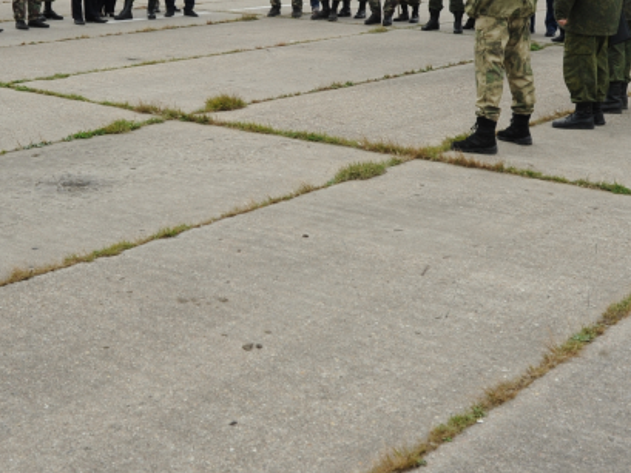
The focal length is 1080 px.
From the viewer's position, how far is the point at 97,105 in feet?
28.9

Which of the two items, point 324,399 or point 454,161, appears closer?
point 324,399

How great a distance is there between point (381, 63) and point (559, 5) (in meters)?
3.46

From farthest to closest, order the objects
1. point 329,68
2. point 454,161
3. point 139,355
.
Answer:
point 329,68 → point 454,161 → point 139,355

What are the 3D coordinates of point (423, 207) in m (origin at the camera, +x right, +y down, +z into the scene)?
(0.59, -0.17, 5.99)

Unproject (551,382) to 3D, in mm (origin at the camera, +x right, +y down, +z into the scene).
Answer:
(816, 499, 3878)

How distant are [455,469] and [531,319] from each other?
4.14 ft

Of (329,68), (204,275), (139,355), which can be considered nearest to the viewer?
(139,355)

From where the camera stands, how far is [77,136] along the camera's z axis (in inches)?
300

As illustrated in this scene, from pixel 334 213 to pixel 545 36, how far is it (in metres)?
9.12

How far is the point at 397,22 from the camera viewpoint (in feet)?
50.2

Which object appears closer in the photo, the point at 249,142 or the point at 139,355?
the point at 139,355

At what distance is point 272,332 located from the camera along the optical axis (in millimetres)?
4258

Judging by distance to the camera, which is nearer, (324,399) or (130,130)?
(324,399)

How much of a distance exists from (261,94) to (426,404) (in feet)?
19.7

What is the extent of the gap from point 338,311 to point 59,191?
2.41 meters

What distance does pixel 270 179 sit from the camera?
6537 millimetres

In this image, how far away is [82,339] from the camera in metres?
4.16

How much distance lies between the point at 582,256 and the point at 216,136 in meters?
3.27

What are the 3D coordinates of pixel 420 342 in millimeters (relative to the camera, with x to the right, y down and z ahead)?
(394, 394, 4188)

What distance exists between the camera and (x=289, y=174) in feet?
21.8

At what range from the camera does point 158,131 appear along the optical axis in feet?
25.7

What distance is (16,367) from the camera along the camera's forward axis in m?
3.92
